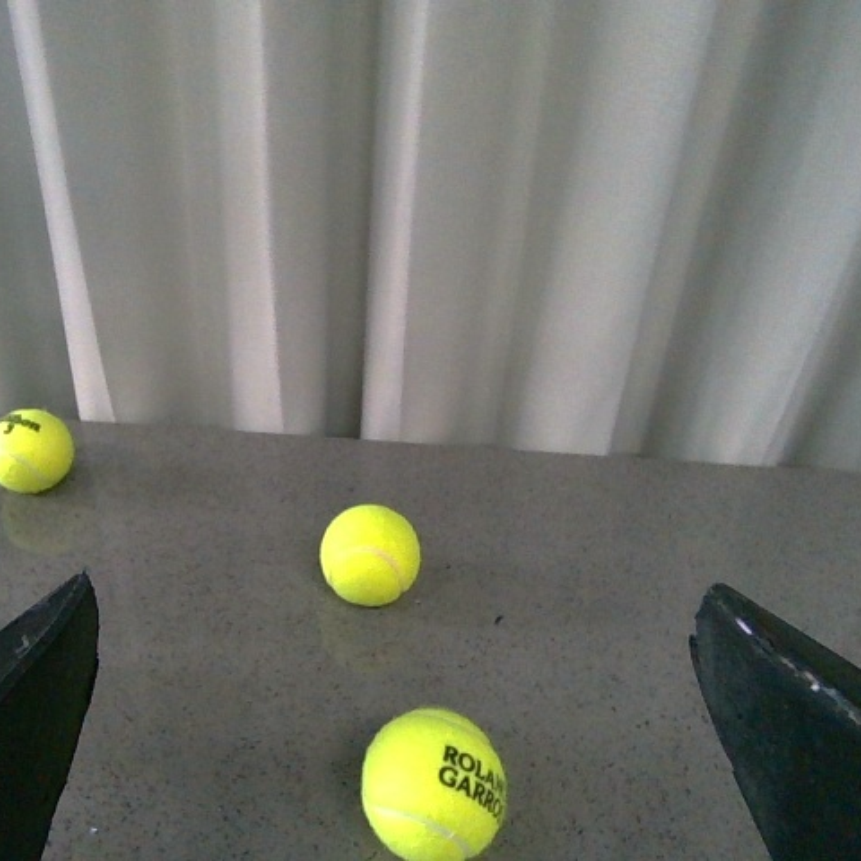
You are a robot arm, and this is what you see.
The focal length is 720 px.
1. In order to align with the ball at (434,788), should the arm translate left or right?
right
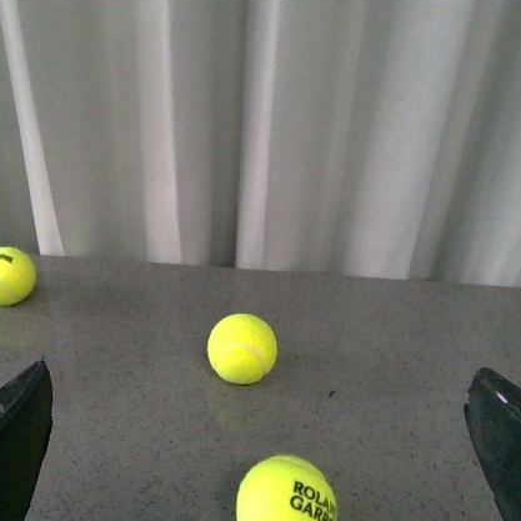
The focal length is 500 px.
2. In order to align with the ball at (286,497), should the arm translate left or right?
right
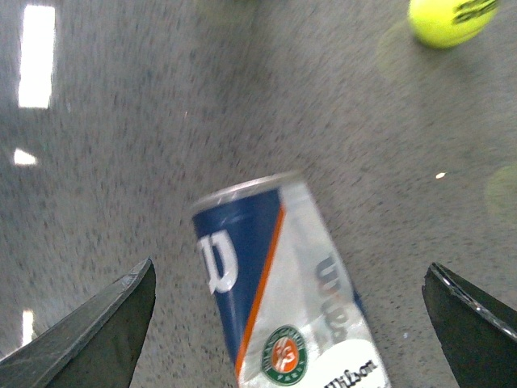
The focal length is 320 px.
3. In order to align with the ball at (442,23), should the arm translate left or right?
right
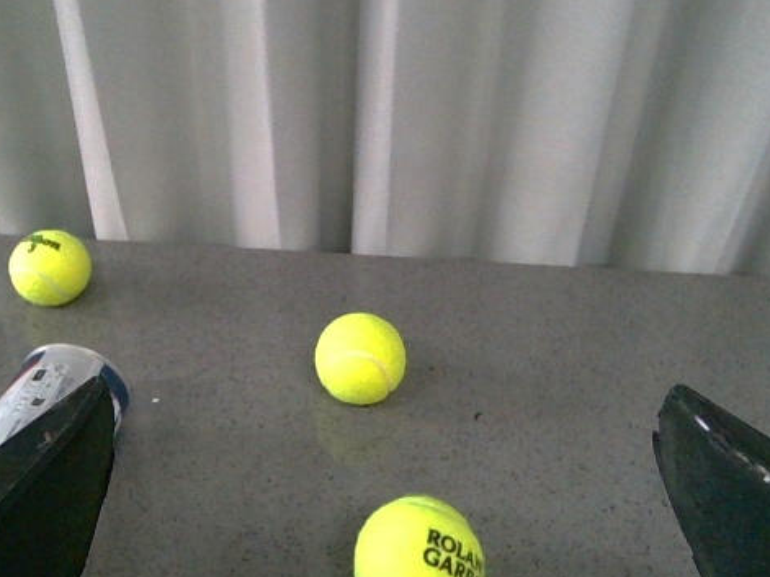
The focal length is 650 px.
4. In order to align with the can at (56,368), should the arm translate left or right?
left
